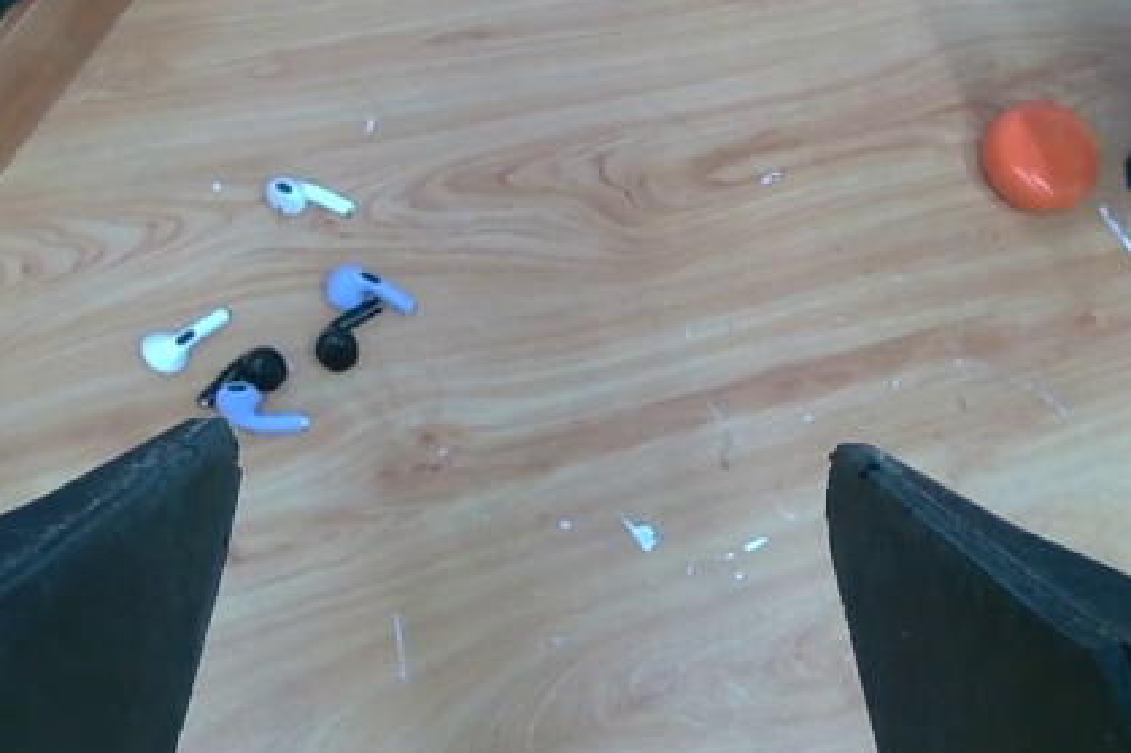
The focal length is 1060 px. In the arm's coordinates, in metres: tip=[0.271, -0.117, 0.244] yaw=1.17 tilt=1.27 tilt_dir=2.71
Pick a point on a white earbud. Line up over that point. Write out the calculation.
White earbud: at (168, 349)
Where the gripper would land: (449, 635)
Offset right in the picture ~ -0.105 m
Offset up in the picture ~ 0.090 m
Picture right, in the arm's axes = (cos(yaw), sin(yaw)) = (cos(1.17), sin(1.17)) = (0.390, 0.921)
Picture up, in the arm's axes = (-sin(yaw), cos(yaw)) = (-0.921, 0.390)
Move = offset right * picture right + offset up * picture up = -0.105 * (0.390, 0.921) + 0.090 * (-0.921, 0.390) = (-0.124, -0.062) m
Goal = tip + move = (0.271, -0.117) + (-0.124, -0.062) = (0.147, -0.179) m
Distance to move = sqrt((-0.124)**2 + (-0.062)**2) = 0.139 m
Lined up before the move (within 0.02 m)? 0.139 >= 0.02, so no
